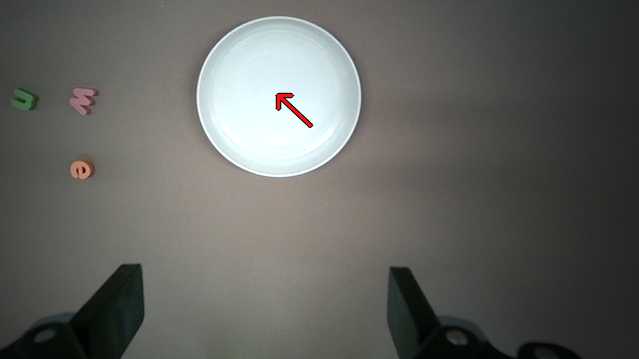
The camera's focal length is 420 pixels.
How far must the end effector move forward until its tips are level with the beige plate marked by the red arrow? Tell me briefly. It's 0.370 meters.
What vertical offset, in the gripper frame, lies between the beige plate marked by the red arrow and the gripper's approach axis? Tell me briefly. Approximately 0.054 meters up.
